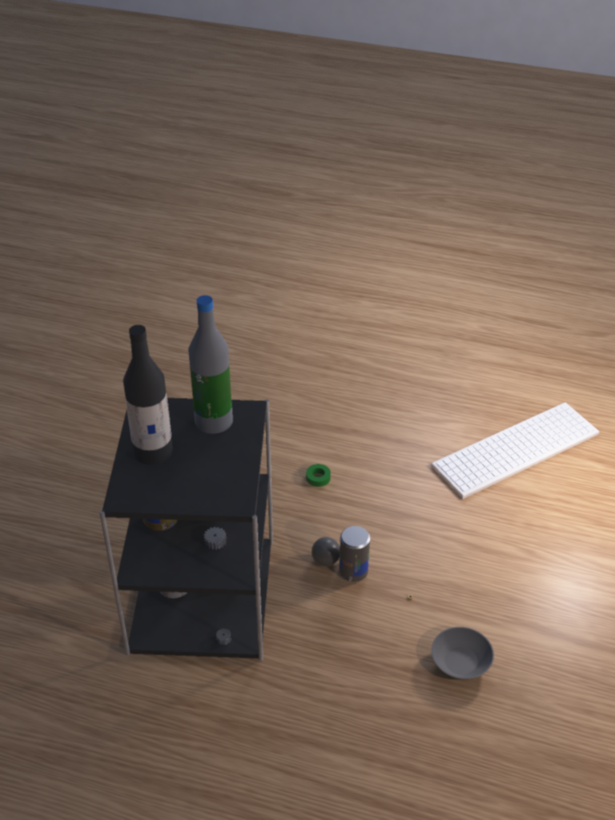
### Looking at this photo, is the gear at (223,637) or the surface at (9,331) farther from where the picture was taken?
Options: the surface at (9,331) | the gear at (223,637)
the surface at (9,331)

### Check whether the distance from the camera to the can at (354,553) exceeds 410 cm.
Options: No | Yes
No

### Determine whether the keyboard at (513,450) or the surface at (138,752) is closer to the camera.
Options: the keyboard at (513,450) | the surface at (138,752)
the surface at (138,752)

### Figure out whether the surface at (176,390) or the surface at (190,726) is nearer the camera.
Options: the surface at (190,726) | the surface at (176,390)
the surface at (190,726)

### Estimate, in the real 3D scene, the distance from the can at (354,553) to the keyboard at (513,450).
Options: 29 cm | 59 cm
59 cm

